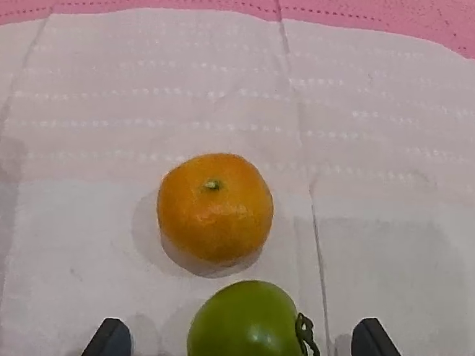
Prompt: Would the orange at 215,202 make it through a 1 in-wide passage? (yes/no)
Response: no

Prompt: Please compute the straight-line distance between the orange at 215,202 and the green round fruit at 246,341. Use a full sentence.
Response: The estimated distance from the green round fruit at 246,341 to the orange at 215,202 is 1.8 in.

